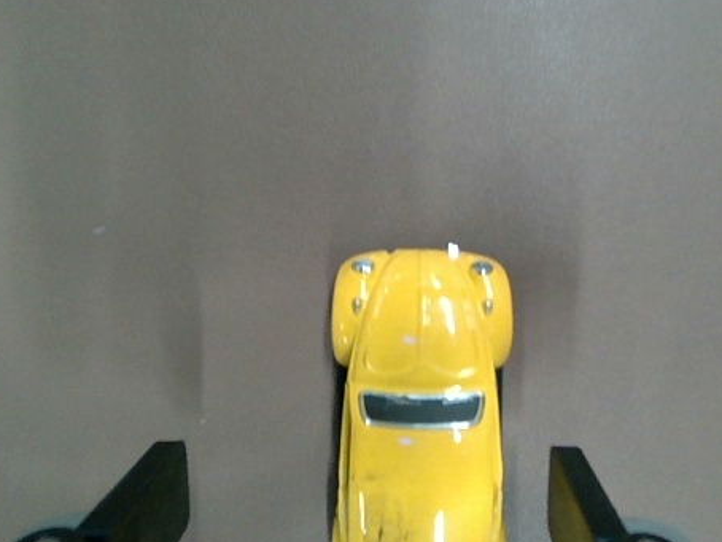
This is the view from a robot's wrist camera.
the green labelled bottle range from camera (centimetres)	Not in view.
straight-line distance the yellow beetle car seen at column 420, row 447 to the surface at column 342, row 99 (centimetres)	9.8
